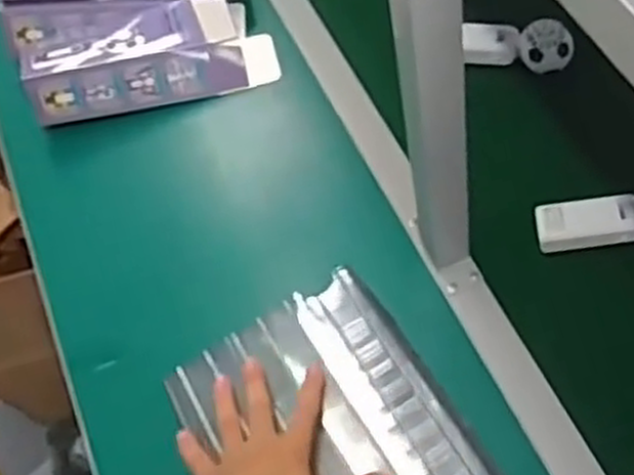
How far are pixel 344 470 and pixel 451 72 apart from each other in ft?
1.054

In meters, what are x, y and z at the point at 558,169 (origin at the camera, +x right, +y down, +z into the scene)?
(0.256, -0.071, 0.824)

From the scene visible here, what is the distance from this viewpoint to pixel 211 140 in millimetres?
984

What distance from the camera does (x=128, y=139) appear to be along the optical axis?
3.234 feet

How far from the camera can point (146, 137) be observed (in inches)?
38.87

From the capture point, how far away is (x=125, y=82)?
0.963 metres

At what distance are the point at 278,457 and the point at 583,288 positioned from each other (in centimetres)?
33.6

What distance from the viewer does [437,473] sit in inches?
26.37

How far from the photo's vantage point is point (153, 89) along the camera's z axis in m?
0.967

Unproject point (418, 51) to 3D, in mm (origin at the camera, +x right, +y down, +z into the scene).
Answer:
(71, -128, 550)

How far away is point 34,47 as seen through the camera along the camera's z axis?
0.968m

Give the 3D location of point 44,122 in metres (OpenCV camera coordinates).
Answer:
(-0.285, -0.131, 0.970)

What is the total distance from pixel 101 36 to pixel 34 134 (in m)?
0.131

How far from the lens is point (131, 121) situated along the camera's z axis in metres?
0.983

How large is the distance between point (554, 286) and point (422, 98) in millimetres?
304

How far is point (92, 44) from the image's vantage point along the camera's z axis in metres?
0.966
